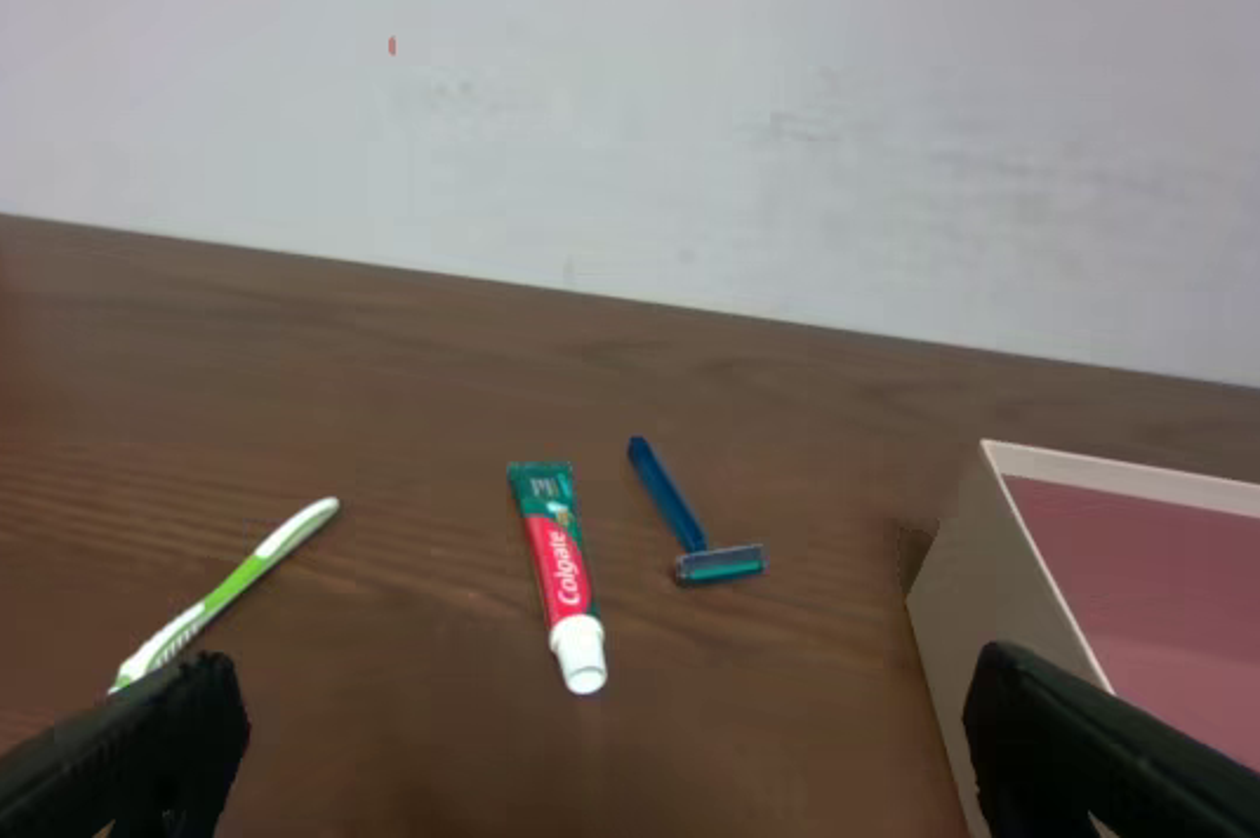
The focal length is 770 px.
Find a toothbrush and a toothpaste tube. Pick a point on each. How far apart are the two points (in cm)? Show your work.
Toothbrush: at (170, 639), depth ≈ 28.9 cm
Toothpaste tube: at (538, 476), depth ≈ 39.2 cm
Offset in the image plane ≈ 14.4 cm
Depth offset = 39.2 − 28.9 = 10.3 cm
Distance = √(offset in the image plane² + depth offset²) = √(14.4² + 10.3²) = 17.7 cm
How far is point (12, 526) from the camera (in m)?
0.338
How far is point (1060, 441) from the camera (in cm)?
50.4
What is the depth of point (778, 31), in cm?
50.5
